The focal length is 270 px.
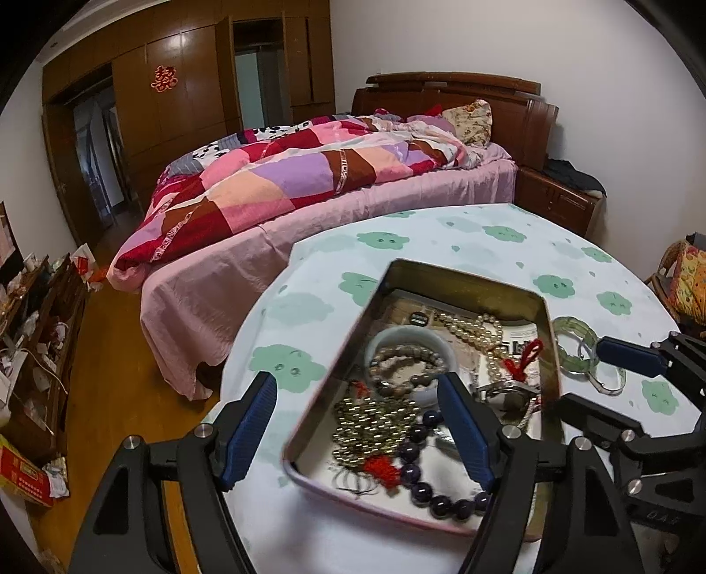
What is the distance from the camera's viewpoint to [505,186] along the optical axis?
50.26 inches

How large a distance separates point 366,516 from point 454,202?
1204mm

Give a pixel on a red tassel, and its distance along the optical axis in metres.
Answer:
[523, 357], 0.163 metres

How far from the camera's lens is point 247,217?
70.6 centimetres

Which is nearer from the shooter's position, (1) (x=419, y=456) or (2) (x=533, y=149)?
(1) (x=419, y=456)

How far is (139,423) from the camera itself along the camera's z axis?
2.397ft

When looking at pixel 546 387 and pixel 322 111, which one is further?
pixel 322 111

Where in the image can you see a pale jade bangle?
(408, 341)

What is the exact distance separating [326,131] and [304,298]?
3.743ft

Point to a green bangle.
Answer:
(573, 341)

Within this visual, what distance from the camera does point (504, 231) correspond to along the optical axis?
0.36 metres

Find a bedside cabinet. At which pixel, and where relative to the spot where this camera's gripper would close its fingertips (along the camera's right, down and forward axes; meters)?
[555, 199], offset (1.132, -0.632, 1.020)

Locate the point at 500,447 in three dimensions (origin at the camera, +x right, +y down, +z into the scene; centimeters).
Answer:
(4.4, 4.4, 6.6)

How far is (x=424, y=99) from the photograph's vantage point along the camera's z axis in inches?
65.61

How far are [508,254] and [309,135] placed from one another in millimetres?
1056

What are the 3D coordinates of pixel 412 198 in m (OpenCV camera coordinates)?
(0.213, -0.399, 0.960)

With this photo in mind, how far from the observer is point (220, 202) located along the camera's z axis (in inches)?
27.00

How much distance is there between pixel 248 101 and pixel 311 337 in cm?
404.2

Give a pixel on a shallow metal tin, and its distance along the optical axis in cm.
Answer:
(458, 276), 22.9 cm

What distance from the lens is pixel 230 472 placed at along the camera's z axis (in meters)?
0.06

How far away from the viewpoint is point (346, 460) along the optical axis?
0.14 m

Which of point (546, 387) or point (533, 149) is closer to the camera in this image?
point (546, 387)

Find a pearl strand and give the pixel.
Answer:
(478, 328)
